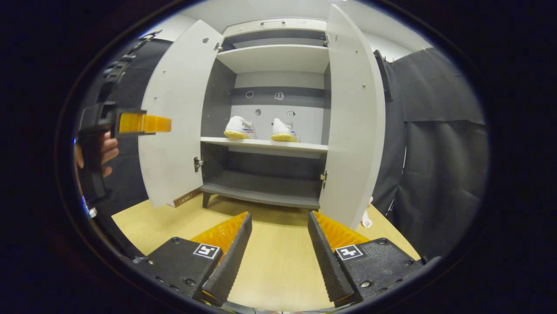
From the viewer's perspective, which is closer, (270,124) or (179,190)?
(179,190)

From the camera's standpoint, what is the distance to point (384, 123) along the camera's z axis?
0.14m

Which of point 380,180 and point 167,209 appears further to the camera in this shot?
point 380,180

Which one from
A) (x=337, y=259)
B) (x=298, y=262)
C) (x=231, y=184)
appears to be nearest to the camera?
(x=337, y=259)

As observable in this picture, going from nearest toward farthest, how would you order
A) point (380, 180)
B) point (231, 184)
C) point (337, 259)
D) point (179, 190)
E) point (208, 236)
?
point (337, 259) → point (208, 236) → point (179, 190) → point (231, 184) → point (380, 180)

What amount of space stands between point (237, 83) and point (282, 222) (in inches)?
33.21

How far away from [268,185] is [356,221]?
18.00 inches

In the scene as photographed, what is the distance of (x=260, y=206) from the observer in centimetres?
60.5

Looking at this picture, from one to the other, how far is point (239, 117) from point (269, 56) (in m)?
0.40

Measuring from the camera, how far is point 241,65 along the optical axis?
0.55 meters

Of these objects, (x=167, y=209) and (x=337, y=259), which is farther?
(x=167, y=209)

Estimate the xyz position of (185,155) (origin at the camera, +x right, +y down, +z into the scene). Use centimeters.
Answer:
(-32.3, -1.7, 39.9)

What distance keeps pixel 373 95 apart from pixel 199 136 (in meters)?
0.55

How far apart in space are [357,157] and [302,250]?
36.1cm

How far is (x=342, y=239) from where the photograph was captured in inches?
3.38

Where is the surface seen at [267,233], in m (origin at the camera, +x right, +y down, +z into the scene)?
(-0.040, 0.293, 0.426)

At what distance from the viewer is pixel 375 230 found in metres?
0.41

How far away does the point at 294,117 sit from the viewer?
2.217ft

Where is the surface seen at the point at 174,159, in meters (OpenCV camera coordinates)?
(-0.332, -0.003, 0.349)

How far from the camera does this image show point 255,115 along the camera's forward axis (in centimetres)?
70.2

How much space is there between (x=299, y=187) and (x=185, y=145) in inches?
19.83

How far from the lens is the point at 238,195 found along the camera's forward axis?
1.606 ft

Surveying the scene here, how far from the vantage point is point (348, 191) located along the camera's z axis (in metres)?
0.23
